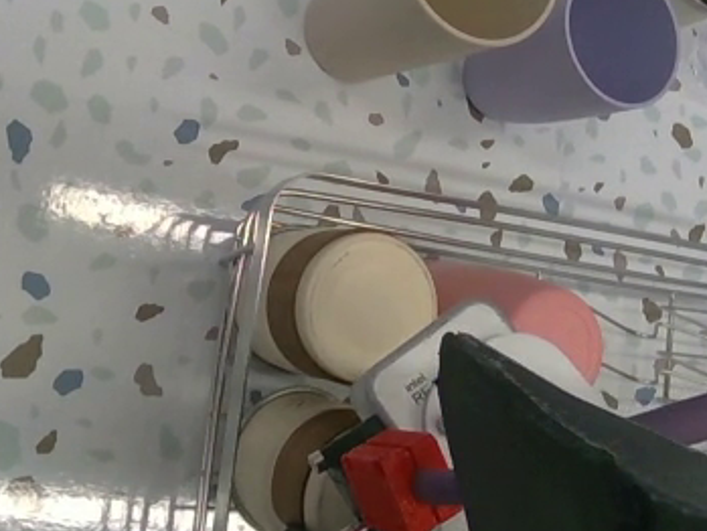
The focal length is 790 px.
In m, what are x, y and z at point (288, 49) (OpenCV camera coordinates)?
(-0.037, -0.124, 0.447)

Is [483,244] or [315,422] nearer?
[315,422]

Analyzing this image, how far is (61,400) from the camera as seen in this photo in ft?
1.26

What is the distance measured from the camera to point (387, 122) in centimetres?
47.6

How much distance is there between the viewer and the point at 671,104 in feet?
1.91

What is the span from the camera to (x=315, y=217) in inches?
17.47

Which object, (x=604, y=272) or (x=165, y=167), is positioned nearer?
(x=165, y=167)

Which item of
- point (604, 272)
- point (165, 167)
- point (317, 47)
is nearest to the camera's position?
point (165, 167)

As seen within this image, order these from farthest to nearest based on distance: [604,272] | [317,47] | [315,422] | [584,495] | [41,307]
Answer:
[604,272], [317,47], [41,307], [315,422], [584,495]

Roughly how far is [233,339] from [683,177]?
35.3 cm

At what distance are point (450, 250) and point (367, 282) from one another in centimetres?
16.6

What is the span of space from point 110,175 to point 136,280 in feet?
0.19

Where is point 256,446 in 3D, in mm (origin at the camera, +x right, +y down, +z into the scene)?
(-46, 84, 369)

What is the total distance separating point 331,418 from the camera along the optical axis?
1.151 ft

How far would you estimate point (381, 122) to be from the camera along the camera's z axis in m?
0.47

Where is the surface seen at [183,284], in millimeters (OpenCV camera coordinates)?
(-91, 10, 416)

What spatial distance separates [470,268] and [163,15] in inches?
8.29

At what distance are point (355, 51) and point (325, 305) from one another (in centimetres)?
15.3

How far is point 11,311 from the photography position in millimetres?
374

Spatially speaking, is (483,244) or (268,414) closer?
(268,414)

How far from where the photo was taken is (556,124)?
535 mm

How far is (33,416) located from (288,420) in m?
0.13

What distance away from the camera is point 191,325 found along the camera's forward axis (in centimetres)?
41.7
